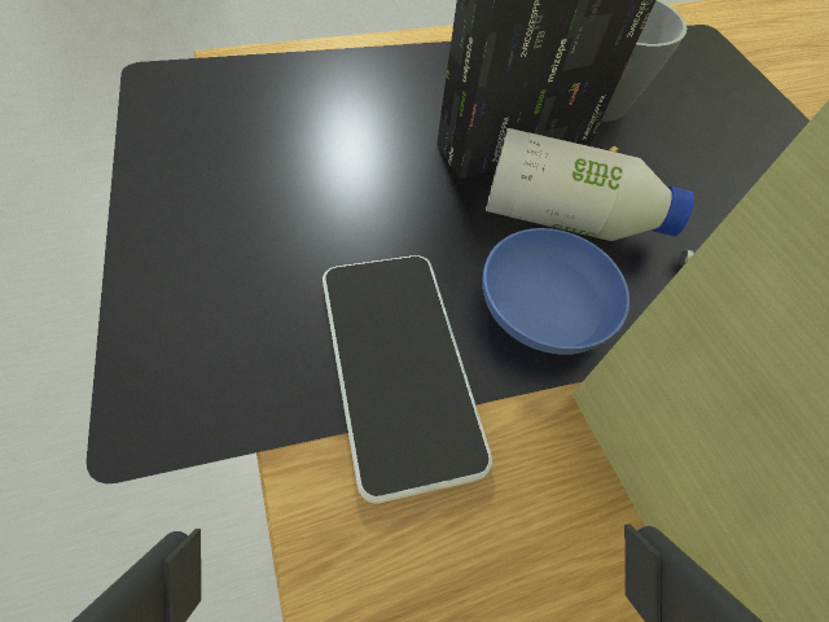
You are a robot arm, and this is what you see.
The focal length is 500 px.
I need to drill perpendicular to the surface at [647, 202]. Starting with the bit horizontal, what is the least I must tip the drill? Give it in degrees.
37

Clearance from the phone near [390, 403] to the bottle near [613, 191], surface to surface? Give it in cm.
6

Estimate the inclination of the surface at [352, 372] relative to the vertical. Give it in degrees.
90

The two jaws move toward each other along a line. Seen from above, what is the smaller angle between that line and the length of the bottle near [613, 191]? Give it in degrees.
15

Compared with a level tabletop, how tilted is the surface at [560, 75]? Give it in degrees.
90

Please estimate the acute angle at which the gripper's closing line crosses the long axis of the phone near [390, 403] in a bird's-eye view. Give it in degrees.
77

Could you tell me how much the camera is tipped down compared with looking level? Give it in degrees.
57

